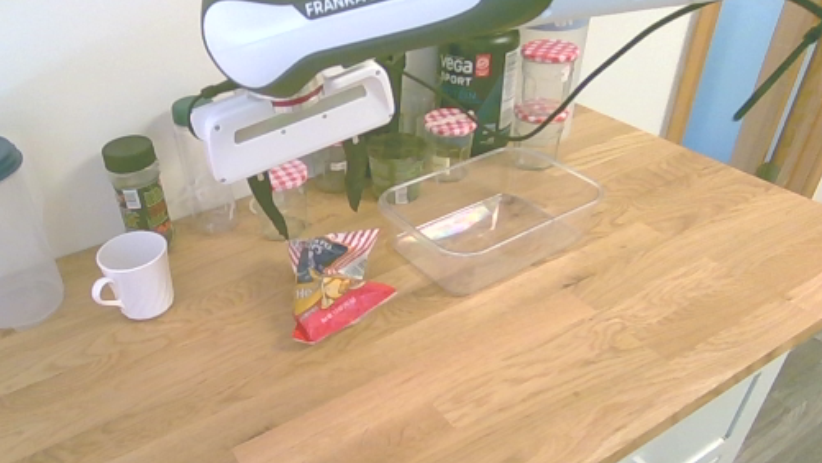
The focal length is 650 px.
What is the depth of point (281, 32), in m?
0.42
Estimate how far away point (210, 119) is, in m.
0.60
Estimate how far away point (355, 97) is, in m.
0.65
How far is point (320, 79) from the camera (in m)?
0.59
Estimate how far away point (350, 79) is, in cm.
62.1
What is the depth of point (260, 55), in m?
0.44
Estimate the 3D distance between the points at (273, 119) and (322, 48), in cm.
21.8
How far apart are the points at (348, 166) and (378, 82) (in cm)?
9.7
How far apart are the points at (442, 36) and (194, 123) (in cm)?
30.8
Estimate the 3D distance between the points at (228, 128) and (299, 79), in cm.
18.3
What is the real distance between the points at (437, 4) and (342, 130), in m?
0.31
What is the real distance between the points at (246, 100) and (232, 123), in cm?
2.5
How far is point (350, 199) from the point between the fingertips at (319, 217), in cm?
4.1
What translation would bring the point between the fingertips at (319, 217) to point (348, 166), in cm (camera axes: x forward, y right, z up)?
-3.9, 3.2, 5.2
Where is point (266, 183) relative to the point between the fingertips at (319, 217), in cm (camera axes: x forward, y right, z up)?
-6.8, -5.4, 3.1
